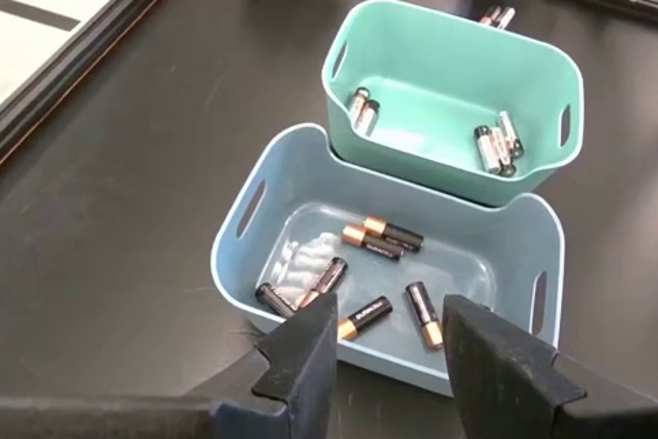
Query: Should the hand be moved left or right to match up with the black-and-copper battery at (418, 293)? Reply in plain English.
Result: In this image, the black-and-copper battery at (418, 293) sits on the gripper's right.
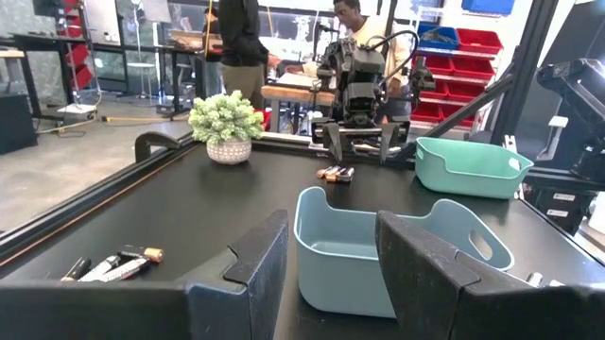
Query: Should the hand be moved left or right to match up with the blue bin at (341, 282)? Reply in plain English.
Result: In this image, the blue bin at (341, 282) sits on the gripper's right.
